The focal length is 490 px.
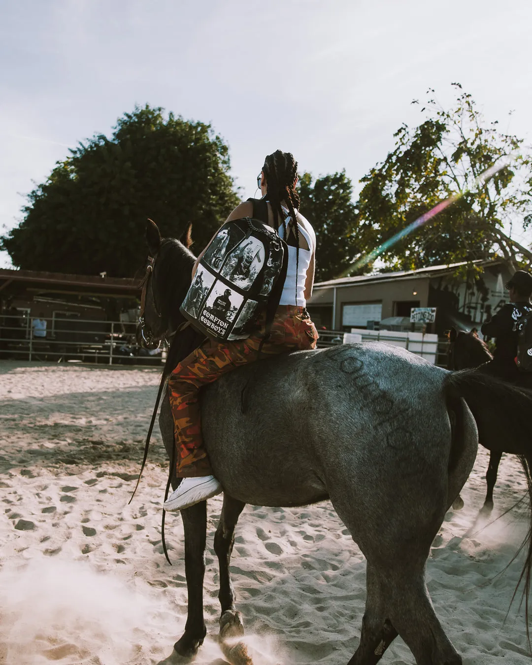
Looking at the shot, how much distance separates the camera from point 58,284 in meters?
19.0

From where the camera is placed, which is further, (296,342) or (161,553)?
(161,553)

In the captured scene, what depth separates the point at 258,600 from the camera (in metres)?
3.17

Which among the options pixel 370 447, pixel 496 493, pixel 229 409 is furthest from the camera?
pixel 496 493

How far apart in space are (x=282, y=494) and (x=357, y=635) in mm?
1245

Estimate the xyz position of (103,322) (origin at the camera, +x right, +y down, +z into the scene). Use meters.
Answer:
(-5.72, -0.35, 17.20)

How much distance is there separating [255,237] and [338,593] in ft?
8.28

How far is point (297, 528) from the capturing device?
4449 millimetres

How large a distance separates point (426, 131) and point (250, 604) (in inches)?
498

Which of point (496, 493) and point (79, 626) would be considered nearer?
point (79, 626)

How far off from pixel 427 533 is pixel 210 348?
49.7 inches

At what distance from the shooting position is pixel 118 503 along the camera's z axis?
4699mm

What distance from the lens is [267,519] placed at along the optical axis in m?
4.65

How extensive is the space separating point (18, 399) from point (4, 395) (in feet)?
1.44

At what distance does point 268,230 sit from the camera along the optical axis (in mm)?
2170

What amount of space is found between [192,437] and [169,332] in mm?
963

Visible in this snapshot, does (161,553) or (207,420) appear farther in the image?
(161,553)

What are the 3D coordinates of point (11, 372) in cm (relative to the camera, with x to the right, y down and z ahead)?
(-693, 108, 1334)

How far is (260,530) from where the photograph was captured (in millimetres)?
4348

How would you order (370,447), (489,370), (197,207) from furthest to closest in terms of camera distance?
1. (197,207)
2. (489,370)
3. (370,447)

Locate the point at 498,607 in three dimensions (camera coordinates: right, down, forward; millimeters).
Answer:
(1527, 1808, 3221)

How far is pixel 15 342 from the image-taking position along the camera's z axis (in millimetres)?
19344

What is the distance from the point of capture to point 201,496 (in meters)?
2.36
